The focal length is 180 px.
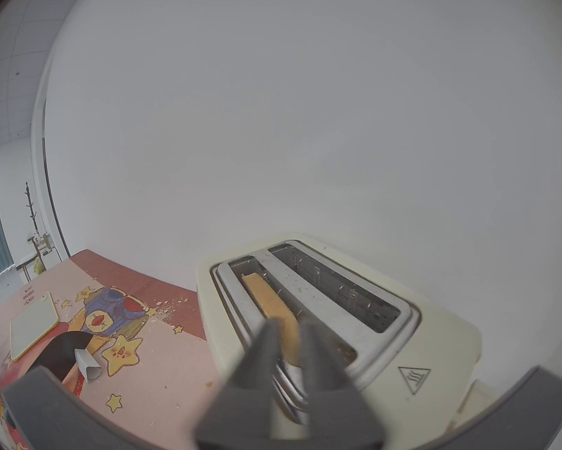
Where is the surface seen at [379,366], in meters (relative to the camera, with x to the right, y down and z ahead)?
(0.045, 0.066, 0.063)

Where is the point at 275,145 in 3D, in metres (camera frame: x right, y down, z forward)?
(-0.007, -0.093, 0.201)

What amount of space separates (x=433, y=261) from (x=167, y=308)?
0.46m

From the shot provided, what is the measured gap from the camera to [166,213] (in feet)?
1.00

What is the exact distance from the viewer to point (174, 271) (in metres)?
0.36

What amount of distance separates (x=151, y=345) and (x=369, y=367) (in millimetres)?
331

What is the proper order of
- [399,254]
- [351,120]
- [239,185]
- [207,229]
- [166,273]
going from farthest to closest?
[166,273] > [207,229] > [239,185] > [399,254] > [351,120]

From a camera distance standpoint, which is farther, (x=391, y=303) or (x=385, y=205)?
(x=385, y=205)

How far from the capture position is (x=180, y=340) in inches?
9.49

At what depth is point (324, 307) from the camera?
0.10 metres

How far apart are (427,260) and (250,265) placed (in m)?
0.21

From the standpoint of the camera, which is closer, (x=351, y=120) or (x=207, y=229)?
(x=351, y=120)

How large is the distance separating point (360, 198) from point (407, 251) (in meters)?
0.09

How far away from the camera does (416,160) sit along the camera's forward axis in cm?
15.3

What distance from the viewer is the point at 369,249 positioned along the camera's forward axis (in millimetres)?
202

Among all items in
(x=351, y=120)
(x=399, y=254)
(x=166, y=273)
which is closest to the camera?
(x=351, y=120)

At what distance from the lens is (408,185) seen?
16.3cm

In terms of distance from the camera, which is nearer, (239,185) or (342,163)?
(342,163)

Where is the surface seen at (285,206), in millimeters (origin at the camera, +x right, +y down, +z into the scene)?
(5, -23, 222)

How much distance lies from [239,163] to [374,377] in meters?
0.24

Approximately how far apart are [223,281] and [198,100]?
244mm

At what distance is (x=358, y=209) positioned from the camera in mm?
192

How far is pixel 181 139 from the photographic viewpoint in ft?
0.79
